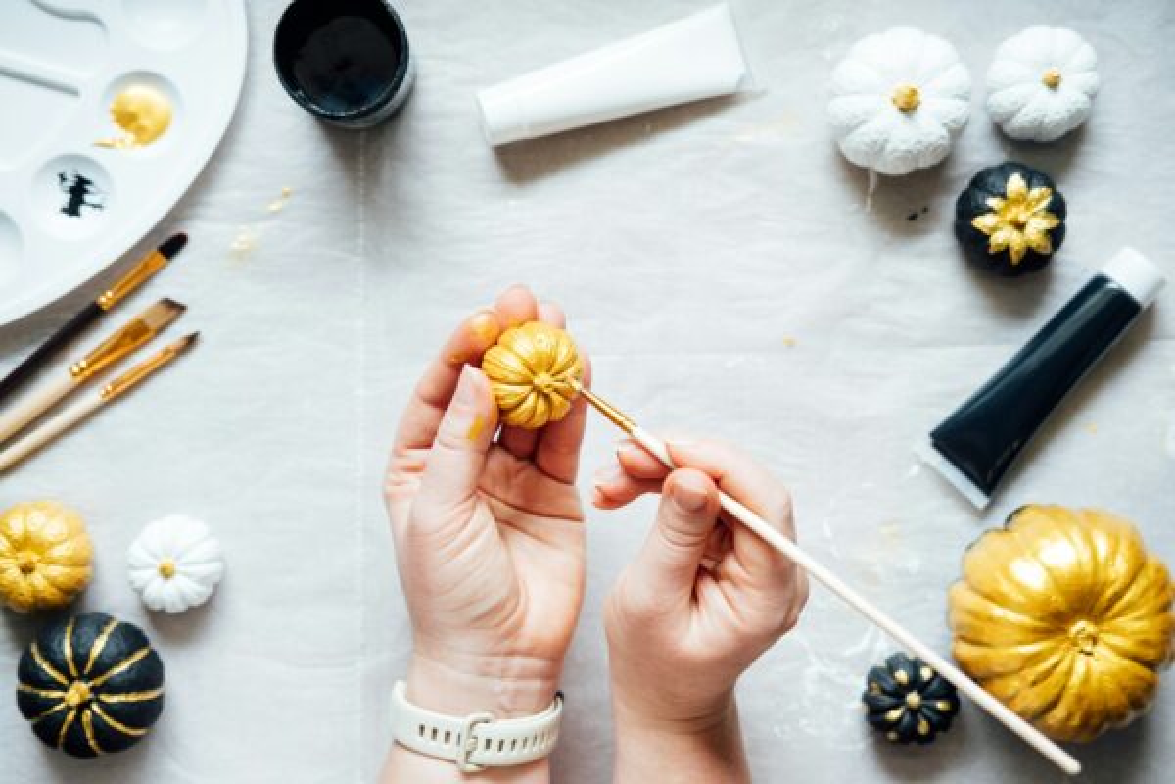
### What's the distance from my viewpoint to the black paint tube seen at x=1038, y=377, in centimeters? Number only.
77.8

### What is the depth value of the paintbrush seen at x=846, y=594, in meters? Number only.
0.656

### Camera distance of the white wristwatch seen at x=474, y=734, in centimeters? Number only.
70.8

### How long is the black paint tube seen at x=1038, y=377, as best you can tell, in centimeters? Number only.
13.0

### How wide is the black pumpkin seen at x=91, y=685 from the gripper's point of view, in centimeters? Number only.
6.1

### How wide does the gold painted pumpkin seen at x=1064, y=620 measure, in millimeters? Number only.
95

